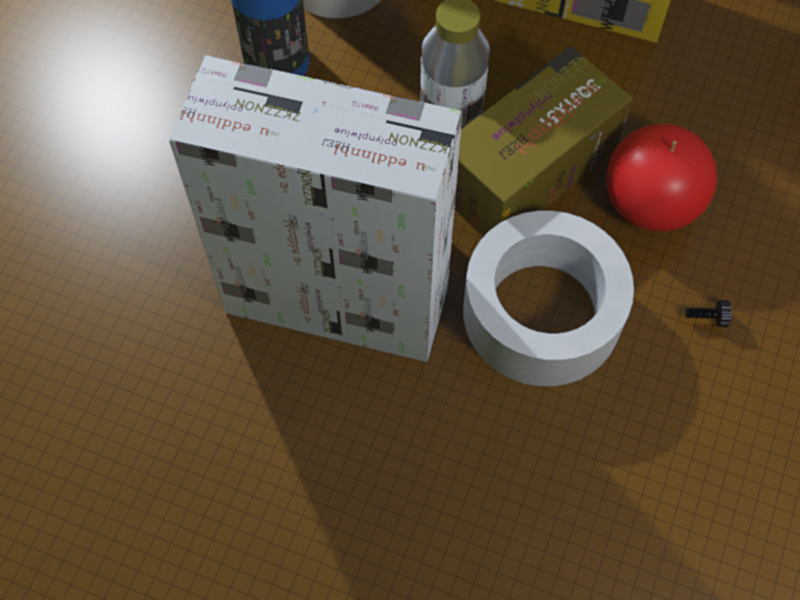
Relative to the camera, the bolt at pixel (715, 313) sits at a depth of 79 cm.
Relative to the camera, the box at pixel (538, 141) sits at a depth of 79 cm.
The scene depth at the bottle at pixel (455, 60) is 78 cm.
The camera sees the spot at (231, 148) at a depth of 61 cm.
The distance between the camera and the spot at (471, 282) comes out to 76 cm.
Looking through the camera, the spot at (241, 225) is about 68 cm away.
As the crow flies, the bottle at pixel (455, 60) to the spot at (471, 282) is 16 cm.
